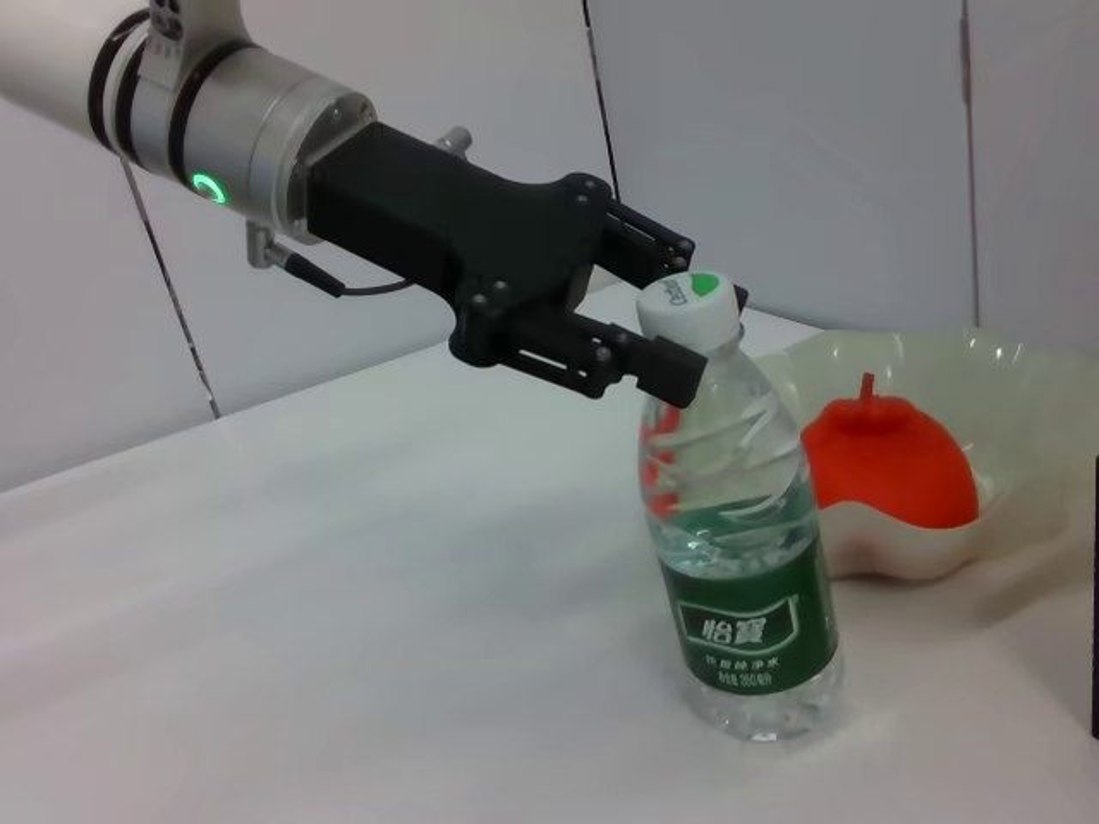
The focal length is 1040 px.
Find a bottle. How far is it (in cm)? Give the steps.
Pixel: (727, 488)
Endpoints: (685, 273), (774, 738)
Size in pixels = sqrt((774 - 685)**2 + (738 - 273)**2) = 473 px
True size ~ 18.1 cm
Distance from the camera = focal length * true size / size in pixels = 1040 * 18.1 / 473 = 39.8 cm
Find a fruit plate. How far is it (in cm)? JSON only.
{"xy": [1017, 404], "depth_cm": 54.2}
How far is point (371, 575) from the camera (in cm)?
57.4
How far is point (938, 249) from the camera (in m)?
0.672
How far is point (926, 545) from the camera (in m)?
0.429
